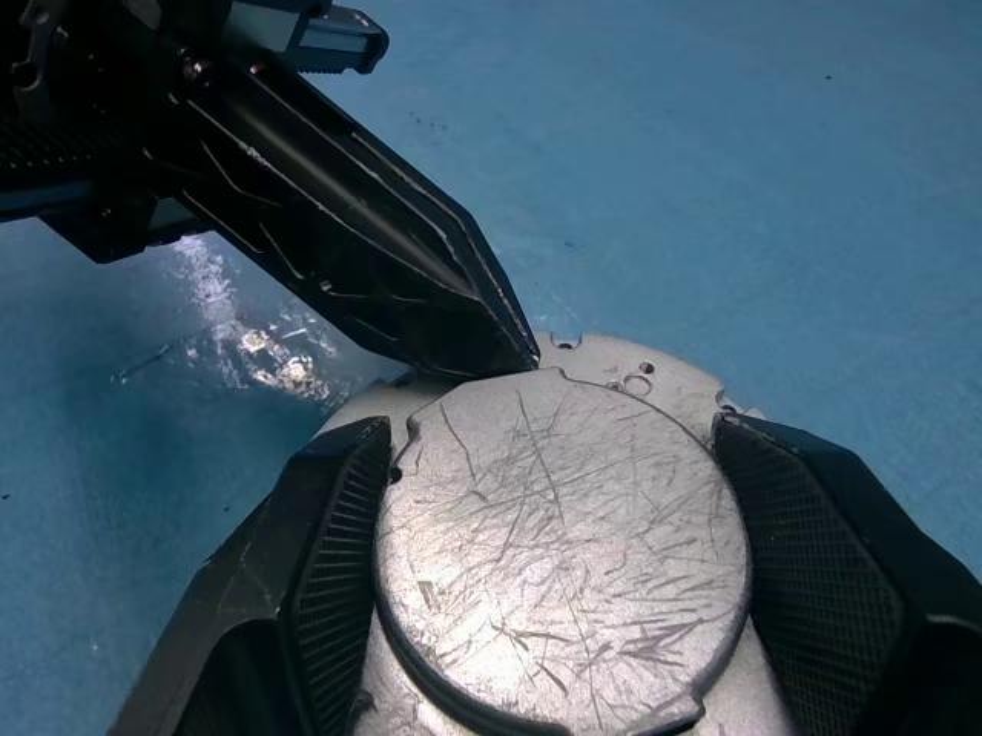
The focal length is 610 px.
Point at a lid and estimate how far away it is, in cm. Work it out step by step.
Location: (559, 537)
Edges: (377, 542), (749, 562)
Size in pixels = √((749 - 377)² + (562 - 542)²) = 373 px
Physical size ≈ 5.1 cm
Depth = focal length × physical size / size in pixels = 610 × 5.1 / 373 = 8.3 cm
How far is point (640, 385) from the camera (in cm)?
10.9
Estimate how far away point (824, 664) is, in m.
0.068
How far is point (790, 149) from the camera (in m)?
0.228
